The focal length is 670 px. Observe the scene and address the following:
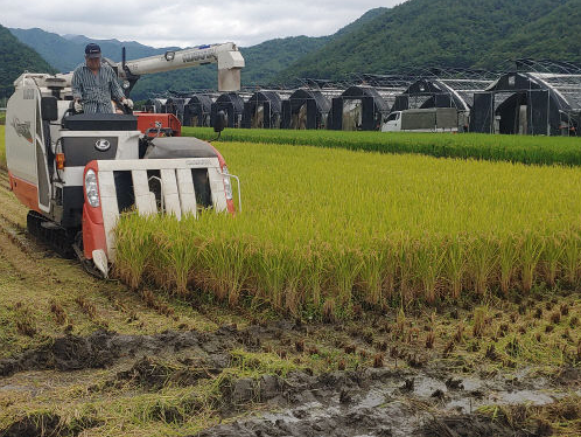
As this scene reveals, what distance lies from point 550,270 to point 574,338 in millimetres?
1485

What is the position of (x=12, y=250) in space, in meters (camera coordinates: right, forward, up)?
(-3.29, 7.76, -0.38)

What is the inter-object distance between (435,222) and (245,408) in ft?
10.7

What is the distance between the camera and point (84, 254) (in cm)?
639

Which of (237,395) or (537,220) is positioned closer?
(237,395)

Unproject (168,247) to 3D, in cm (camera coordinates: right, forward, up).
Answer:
(-103, 559, -24)

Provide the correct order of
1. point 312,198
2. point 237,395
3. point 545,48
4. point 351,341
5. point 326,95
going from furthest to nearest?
point 545,48 > point 326,95 > point 312,198 > point 351,341 > point 237,395

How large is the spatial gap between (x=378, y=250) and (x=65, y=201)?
3291 millimetres

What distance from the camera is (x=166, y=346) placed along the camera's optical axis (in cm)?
445

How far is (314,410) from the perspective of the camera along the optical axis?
11.7 feet

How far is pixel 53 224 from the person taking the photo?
25.1 feet

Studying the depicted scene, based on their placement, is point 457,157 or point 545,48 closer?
point 457,157

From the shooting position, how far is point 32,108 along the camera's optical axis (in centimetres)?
745

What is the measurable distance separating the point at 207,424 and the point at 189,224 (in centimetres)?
269

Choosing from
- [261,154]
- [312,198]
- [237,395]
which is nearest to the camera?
[237,395]

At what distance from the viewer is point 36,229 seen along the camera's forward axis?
842 centimetres

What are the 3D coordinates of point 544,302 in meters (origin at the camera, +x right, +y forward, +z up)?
(2.15, 5.83, -0.71)

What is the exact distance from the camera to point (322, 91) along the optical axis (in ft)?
121

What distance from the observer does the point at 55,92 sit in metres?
7.66

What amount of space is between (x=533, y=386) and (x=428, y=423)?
0.94 metres

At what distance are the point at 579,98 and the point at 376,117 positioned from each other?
967 centimetres

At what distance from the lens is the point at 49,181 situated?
7.11 meters

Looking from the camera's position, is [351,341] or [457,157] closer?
[351,341]
